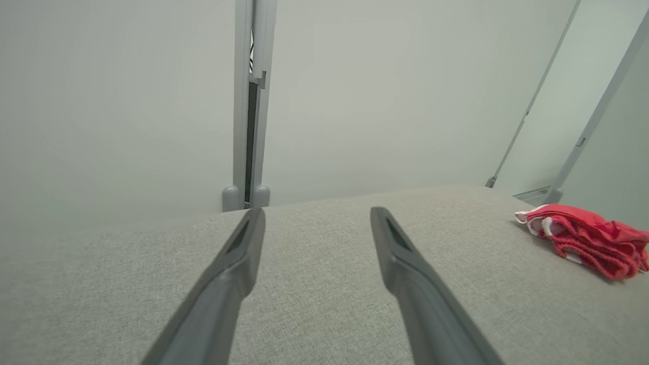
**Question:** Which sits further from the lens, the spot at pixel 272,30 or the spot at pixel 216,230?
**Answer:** The spot at pixel 272,30.

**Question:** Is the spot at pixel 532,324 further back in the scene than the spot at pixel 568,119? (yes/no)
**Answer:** No.

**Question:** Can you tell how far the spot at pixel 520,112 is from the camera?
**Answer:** Around 103.8 cm.

